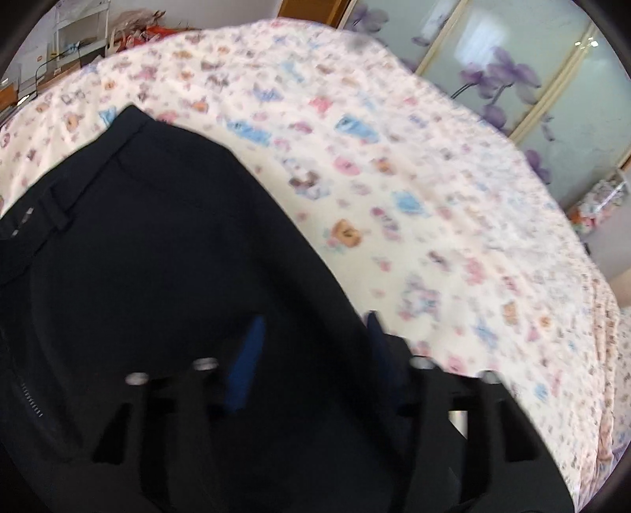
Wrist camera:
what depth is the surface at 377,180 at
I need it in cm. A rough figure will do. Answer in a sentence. From the viewpoint of this photo, the surface at 377,180 is 22 centimetres away.
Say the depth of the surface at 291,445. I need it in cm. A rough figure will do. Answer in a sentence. As far as I can tell, the surface at 291,445 is 10 centimetres from the camera.
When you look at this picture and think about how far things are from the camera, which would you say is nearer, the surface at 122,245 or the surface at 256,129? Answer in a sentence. For the surface at 122,245 versus the surface at 256,129, closer to the camera is the surface at 122,245.
